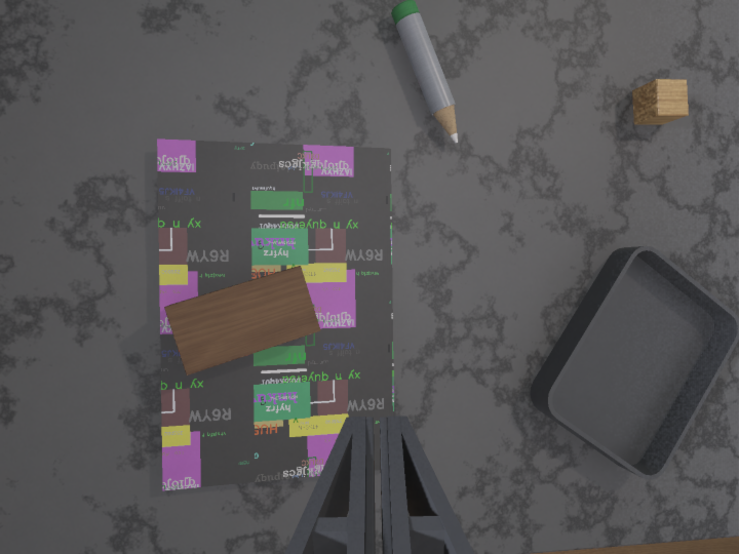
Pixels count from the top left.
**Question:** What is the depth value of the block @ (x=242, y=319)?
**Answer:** Roughly 0.271 metres from the viewpoint.

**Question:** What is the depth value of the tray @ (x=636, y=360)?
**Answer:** Roughly 0.360 metres from the viewpoint.

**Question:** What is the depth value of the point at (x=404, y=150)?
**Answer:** Roughly 0.326 metres from the viewpoint.

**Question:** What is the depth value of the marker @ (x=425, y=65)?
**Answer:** Roughly 0.314 metres from the viewpoint.

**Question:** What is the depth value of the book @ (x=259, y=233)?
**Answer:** Roughly 0.298 metres from the viewpoint.

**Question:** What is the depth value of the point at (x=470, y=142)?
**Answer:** Roughly 0.336 metres from the viewpoint.

